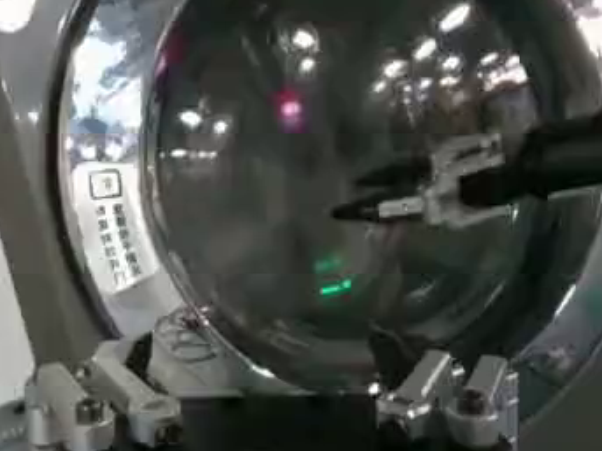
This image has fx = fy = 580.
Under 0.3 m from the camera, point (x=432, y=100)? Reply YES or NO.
NO
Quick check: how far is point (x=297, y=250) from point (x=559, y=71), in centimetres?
Around 27.9 cm.
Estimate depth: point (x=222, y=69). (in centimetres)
It's about 49.5 cm away.
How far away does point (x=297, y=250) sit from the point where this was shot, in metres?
Estimated at 0.517 m.
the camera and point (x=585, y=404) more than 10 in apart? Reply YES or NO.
YES
